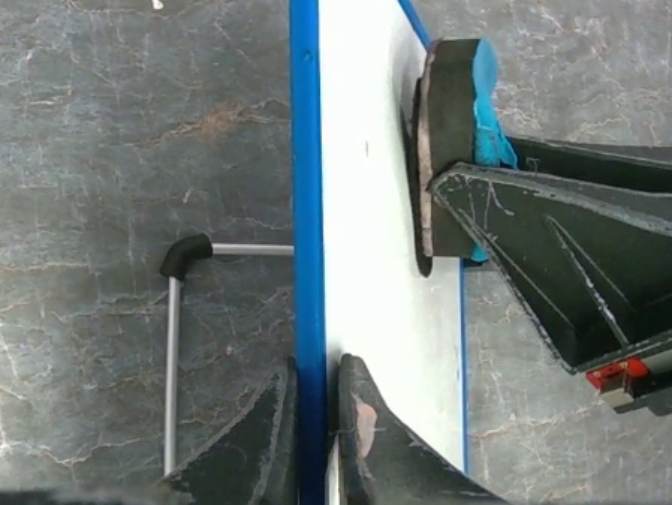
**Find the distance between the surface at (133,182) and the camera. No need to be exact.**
Its depth is about 28 cm.

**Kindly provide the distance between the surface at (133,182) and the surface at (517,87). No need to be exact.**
23 cm or so.

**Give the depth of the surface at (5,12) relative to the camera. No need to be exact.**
I'd estimate 26 cm.

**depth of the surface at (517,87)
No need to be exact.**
Around 38 cm.

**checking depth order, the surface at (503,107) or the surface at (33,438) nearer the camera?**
The surface at (33,438) is nearer the lens.

